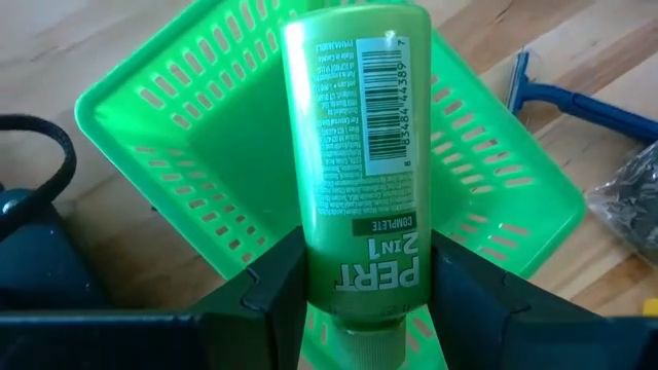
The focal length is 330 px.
If I'm the end effector, what's the offset to the small green bottle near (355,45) from my fingertips?
Answer:
That's 0.5 centimeters left, 6.0 centimeters up and 2.0 centimeters back.
